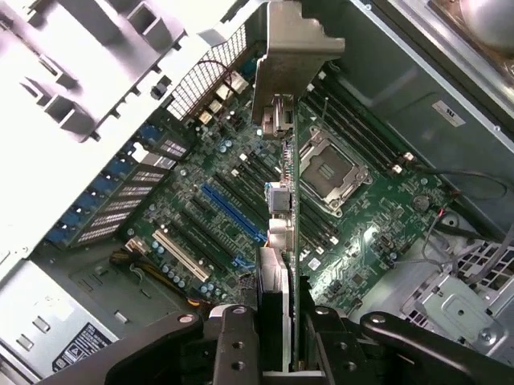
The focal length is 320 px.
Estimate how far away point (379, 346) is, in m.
0.096
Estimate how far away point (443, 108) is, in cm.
28.4
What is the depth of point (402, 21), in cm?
24.2
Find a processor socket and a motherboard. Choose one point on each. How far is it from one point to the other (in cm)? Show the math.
Processor socket: pixel (331, 176), depth: about 39.0 cm
Motherboard: pixel (366, 206), depth: about 39.2 cm
Difference in the image plane: about 5.8 cm
Depth difference = 39.2 - 39.0 = 0.2 cm
Straight-line distance = sqrt(difference in the image plane^2 + depth difference^2) = sqrt(5.8^2 + 0.2^2) = 5.8 cm
